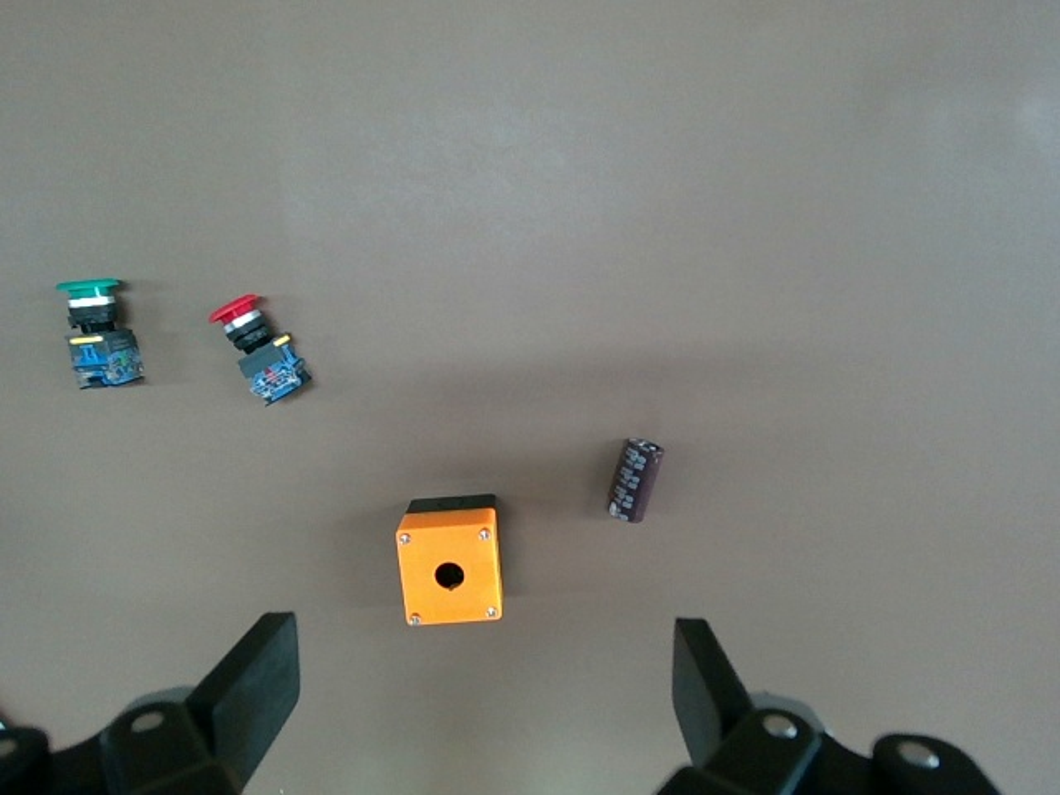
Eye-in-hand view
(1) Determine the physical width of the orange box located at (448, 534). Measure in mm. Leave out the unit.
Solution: 73
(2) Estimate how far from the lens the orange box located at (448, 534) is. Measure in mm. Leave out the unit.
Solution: 469
